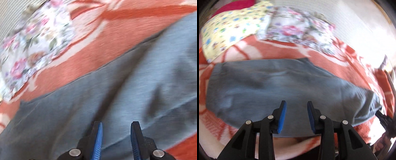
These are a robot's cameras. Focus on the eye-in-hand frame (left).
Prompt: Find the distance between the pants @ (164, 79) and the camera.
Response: Approximately 0.162 meters.

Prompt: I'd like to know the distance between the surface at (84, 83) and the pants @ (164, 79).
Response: Approximately 0.144 meters.

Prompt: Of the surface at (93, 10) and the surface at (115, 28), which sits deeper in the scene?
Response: The surface at (93, 10).

